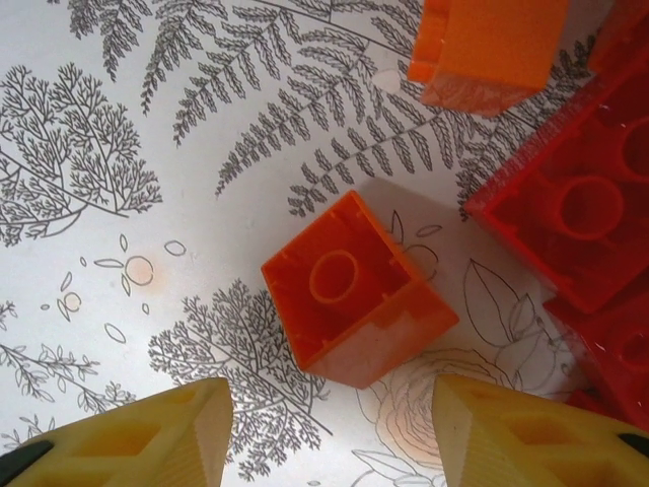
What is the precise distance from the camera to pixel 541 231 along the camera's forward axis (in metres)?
0.092

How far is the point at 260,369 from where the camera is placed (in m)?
0.118

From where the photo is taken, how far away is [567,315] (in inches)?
3.79

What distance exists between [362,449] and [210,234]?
7.8 cm

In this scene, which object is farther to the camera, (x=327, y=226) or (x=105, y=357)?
(x=105, y=357)

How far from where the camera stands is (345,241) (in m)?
0.095

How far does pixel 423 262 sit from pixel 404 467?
6.3cm

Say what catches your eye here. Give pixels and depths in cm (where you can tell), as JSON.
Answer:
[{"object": "table", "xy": [152, 122], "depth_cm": 11.1}, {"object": "red brick", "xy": [573, 199], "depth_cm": 8.9}, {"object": "lone orange brick", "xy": [355, 289]}]

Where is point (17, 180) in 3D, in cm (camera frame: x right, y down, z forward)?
(-9.4, -1.9, 11.8)

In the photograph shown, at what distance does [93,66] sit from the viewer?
11.0cm

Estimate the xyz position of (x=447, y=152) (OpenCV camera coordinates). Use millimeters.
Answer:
(31, -23, 103)

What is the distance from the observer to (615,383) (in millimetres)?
90

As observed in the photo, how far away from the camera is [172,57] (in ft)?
0.351

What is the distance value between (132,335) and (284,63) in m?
0.092

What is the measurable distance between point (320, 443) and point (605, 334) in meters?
0.083

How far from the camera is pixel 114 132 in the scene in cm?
11.2
